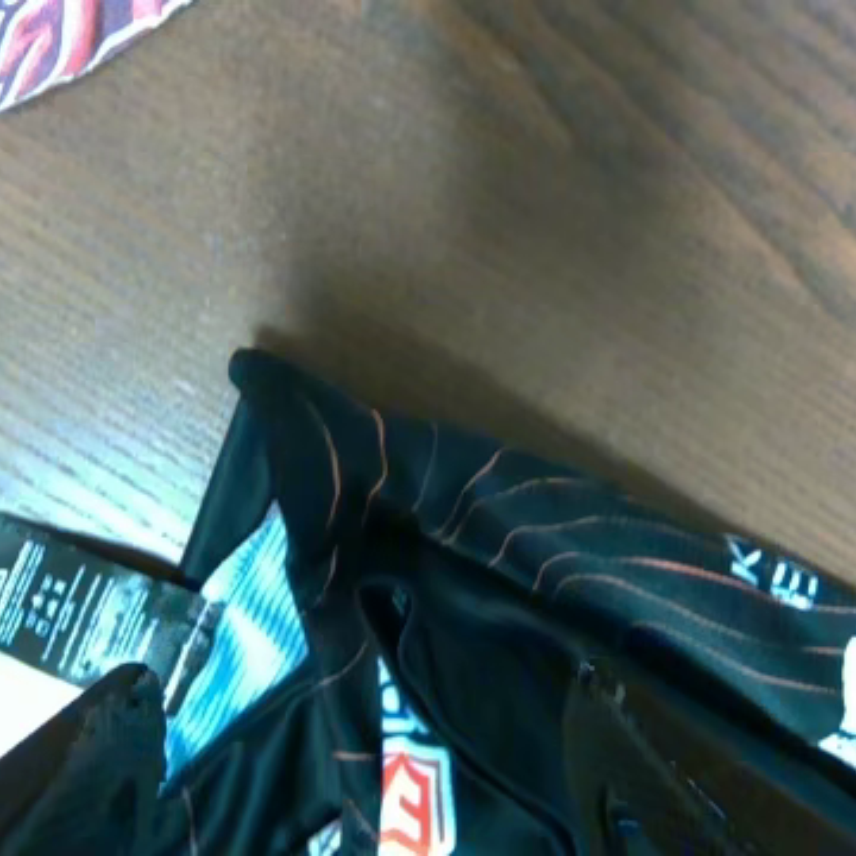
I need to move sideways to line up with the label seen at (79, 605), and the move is 7 cm to the left.
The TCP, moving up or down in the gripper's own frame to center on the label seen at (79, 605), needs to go 5 cm down.
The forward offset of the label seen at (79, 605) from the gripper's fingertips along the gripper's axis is 8 cm.
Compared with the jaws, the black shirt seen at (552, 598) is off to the right.
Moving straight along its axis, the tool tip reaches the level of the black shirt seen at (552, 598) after 8 cm.
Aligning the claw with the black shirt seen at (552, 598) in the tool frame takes 5 cm to the right and 5 cm down.
